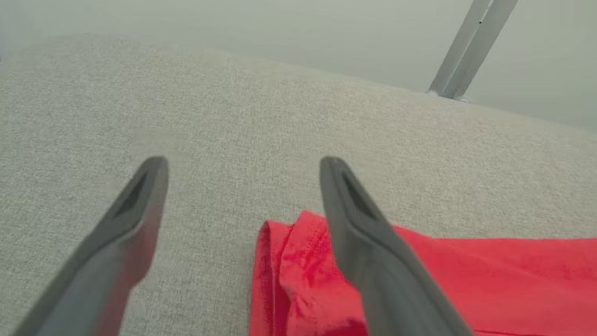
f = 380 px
For the log: distance between the spot at (538, 22) and the spot at (301, 270)?
A) 51.0 inches
B) 18.3 inches
C) 11.0 inches
D) 30.6 inches
D)
Which is closer: the spot at (265, 199), the spot at (557, 95)?
A) the spot at (265, 199)
B) the spot at (557, 95)
A)
How far back from the lens is the spot at (301, 270)?
A) 15.8 inches
B) 8.0 inches
C) 4.0 inches
D) 2.0 inches
B)
So is the spot at (250, 206) further from the camera than 16 inches, would you say?
A) Yes
B) No
B)
